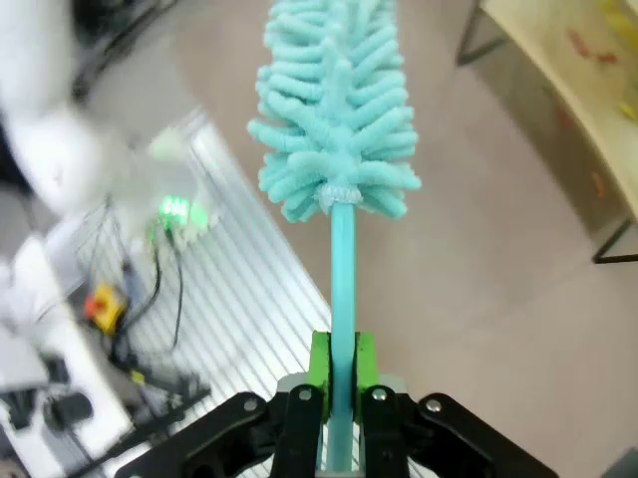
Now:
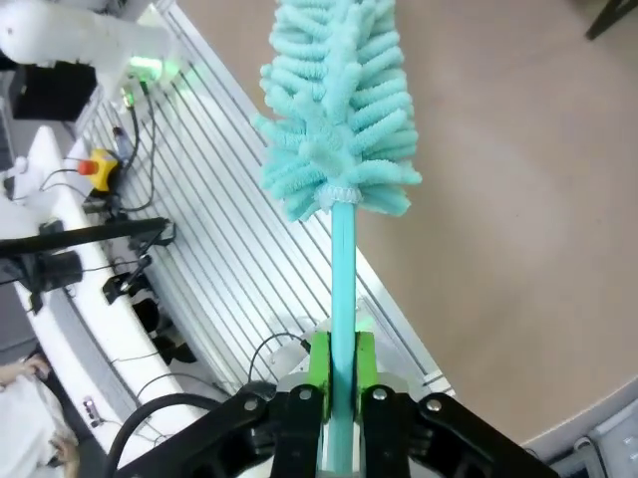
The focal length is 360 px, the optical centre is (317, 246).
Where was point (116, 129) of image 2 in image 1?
[124, 266]
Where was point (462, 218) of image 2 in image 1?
[494, 405]
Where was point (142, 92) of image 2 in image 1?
[165, 237]
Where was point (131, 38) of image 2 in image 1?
[158, 178]
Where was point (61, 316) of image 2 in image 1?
[56, 445]
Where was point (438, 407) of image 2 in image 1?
on the gripper
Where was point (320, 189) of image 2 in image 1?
moved
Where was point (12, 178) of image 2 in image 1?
out of view
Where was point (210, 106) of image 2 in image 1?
[243, 268]
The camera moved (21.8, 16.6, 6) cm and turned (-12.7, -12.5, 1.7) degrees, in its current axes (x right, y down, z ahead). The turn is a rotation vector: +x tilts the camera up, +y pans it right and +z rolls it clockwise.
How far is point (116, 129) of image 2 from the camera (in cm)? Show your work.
In image 1: (124, 266)
Lens distortion: too large to triangulate
Depth by eye ≈ 74.0 cm
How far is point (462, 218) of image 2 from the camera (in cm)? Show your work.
In image 1: (494, 405)
Lens distortion: too large to triangulate
Depth by eye ≈ 38.4 cm
